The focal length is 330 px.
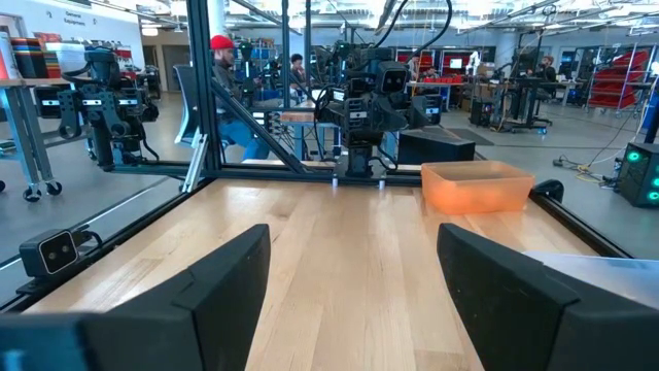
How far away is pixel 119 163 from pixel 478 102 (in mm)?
5007

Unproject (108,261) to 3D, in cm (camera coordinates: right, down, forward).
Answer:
(-30.5, 10.6, 46.5)

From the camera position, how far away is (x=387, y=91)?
613 millimetres

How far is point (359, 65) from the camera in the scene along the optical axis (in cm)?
66.3

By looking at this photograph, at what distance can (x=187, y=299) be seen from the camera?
60 mm

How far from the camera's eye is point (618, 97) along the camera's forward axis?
4.403 meters

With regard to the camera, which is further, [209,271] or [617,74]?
[617,74]

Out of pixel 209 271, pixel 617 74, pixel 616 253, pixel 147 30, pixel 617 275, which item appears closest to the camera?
pixel 209 271

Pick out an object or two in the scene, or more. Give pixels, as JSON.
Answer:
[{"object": "seated person", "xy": [226, 76]}]

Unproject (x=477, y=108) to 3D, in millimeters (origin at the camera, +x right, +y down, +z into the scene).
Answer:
(2236, -1139, 4911)

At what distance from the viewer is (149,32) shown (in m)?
3.967

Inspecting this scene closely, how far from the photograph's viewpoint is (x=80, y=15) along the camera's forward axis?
11.154ft

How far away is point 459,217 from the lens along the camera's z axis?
1.995 ft

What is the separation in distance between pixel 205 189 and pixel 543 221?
0.676m

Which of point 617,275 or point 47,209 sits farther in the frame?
point 47,209

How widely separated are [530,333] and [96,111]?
974 mm

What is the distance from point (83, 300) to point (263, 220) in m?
0.278

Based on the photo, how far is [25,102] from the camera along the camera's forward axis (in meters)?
2.855
